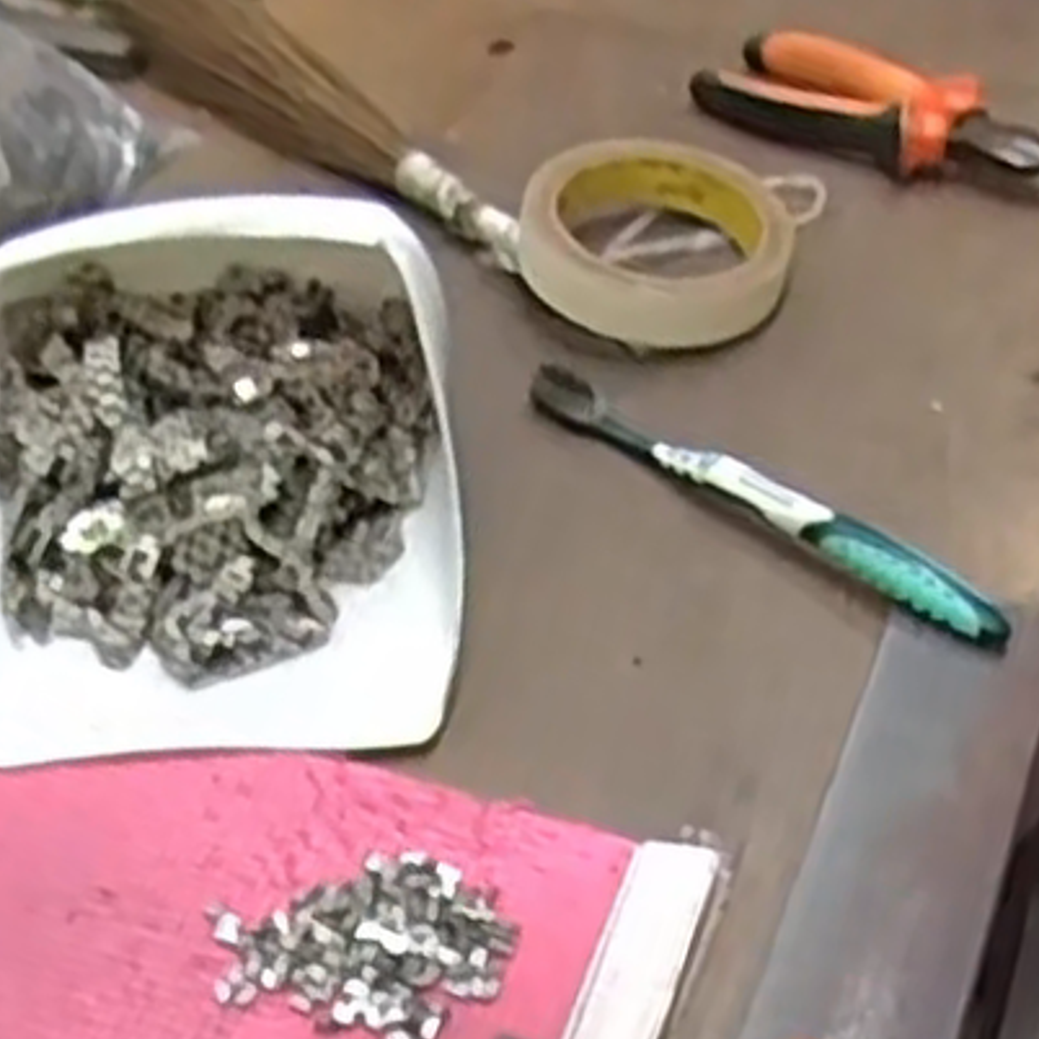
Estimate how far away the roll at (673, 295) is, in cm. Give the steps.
Edge pixels: (516, 246), (796, 246)
True size parallel to the image plane ≈ 10.2 cm
Apparent size = 796 - 516 = 280 px
Focal length ≈ 1730 px
Depth = focal length × true size / apparent size = 1730 × 10.2 / 280 = 63.0 cm
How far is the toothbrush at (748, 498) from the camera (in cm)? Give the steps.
Edge pixels: (536, 377), (1011, 638)
True size parallel to the image plane ≈ 17.0 cm
Apparent size = √((1011 - 536)² + (638 - 377)²) = 542 px
Depth = focal length × true size / apparent size = 1730 × 17.0 / 542 = 54.3 cm
